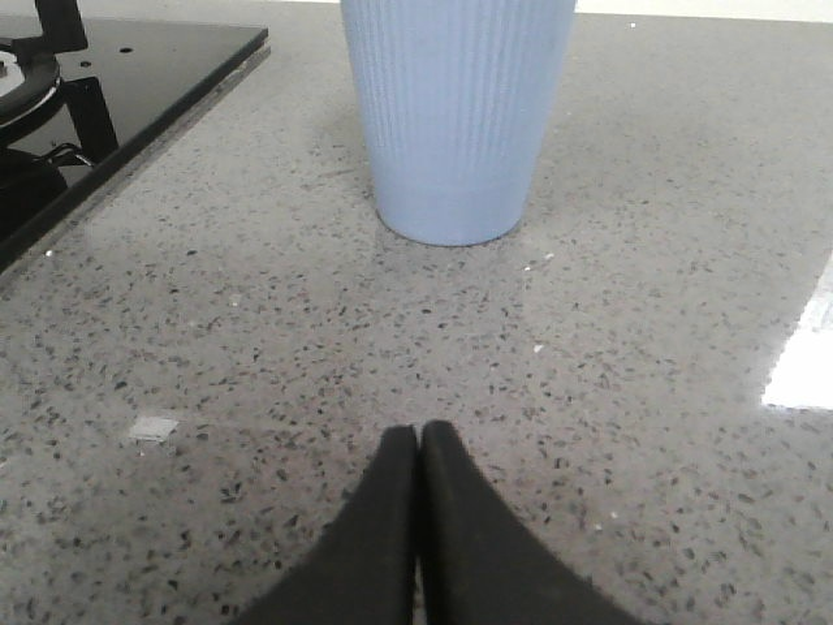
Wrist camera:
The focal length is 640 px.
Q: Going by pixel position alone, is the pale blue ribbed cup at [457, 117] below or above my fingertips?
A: Above.
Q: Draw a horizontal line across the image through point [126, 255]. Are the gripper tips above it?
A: No.
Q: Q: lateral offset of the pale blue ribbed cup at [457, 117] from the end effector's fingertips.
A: 12 mm right.
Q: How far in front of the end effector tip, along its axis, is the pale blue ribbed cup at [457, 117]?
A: Approximately 100 mm.
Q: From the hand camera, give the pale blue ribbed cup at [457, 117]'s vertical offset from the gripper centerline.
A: 55 mm up.
